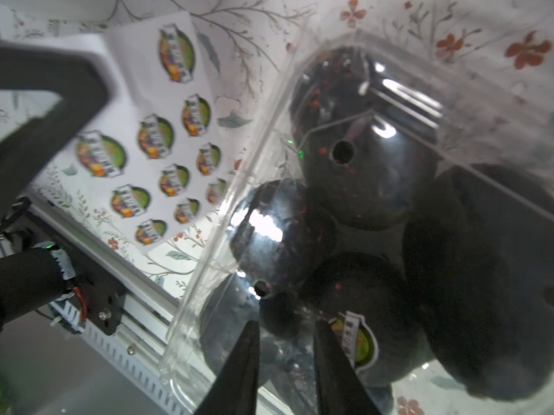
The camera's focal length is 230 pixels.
* **the spot at (206, 28) depth estimate:** 0.177 metres
* **farther from camera (the spot at (435, 15) vs the round sticker at pixel (356, 343)):** the spot at (435, 15)
* **lens-to-spot at (96, 273) distance:** 0.272 metres
* **measured depth of the spot at (272, 42):** 0.161 metres
* **distance from the spot at (206, 28) to the round sticker at pixel (356, 343):** 0.216 metres
* **range delta the spot at (204, 158) minus the spot at (182, 108):** 0.023 metres
